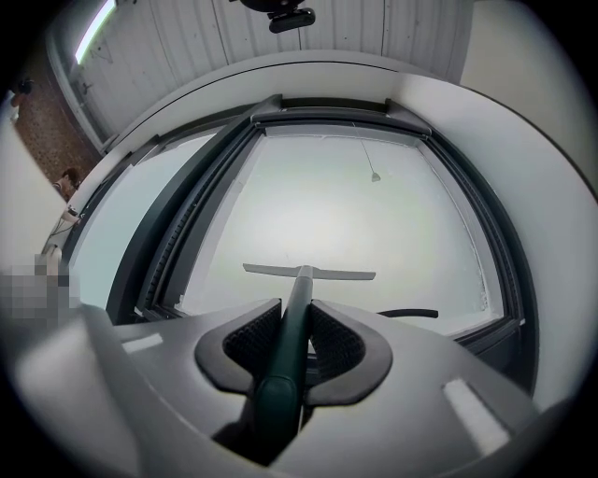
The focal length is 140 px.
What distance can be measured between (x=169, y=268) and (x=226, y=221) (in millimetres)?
168

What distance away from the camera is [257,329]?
0.07m

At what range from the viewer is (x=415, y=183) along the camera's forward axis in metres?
0.37

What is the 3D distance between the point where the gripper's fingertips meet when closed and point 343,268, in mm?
173

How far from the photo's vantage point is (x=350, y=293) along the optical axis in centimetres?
23.0

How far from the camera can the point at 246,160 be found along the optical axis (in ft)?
1.50

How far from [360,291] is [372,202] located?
8.95 inches

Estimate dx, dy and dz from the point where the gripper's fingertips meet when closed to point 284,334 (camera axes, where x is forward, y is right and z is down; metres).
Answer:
(-0.028, -0.003, 0.010)

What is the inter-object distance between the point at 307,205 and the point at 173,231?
11.85 inches

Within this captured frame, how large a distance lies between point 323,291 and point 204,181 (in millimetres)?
371

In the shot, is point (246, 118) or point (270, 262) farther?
point (246, 118)

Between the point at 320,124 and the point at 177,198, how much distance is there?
554mm

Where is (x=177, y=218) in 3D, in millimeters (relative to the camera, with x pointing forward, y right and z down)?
(244, -257, -35)

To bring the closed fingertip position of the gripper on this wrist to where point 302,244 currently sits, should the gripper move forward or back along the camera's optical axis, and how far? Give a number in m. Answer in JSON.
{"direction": "forward", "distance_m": 0.181}

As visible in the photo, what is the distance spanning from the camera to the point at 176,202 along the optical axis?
25.3 centimetres

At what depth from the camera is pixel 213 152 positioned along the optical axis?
34.7cm

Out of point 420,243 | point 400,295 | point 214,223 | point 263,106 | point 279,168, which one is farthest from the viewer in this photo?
point 263,106

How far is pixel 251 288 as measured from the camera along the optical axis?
9.74 inches

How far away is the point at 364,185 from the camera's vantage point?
36.9cm

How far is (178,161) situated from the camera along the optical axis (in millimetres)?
579

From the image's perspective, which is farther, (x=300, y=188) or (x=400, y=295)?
(x=300, y=188)

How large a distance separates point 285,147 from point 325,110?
23.6cm

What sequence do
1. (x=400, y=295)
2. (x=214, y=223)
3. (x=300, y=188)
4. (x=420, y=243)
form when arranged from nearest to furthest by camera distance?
(x=400, y=295) < (x=420, y=243) < (x=214, y=223) < (x=300, y=188)

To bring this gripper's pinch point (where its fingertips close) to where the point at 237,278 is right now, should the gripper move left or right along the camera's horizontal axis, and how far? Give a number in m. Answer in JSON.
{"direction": "left", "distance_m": 0.114}

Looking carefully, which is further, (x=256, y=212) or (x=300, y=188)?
(x=300, y=188)

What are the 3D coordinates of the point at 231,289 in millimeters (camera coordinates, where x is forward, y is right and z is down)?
(247, -132, 105)

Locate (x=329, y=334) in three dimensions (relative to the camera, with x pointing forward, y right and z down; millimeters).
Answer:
(73, 18, 59)
